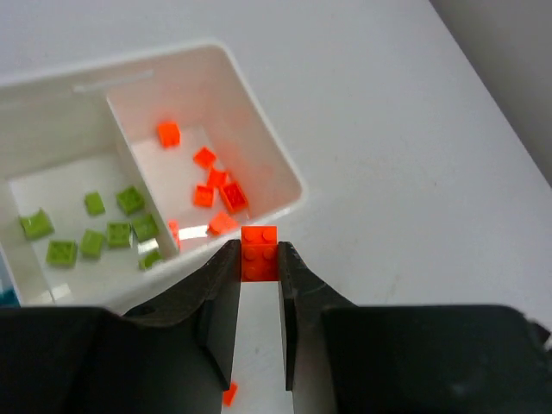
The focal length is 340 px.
Q1. Is the 50 mm finger gap too small to fit the small orange lego at (x=233, y=196)? Format: JSON
A1. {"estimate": false}

Q2. The location of the small smooth orange brick at (x=203, y=197): how do I move the small orange lego at (x=233, y=196) there, using the camera's left/right, up/down and forward/back? Use mm. Count left and down and forward as positive. Format: JSON
A2. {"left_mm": 24, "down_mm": 2, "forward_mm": -7}

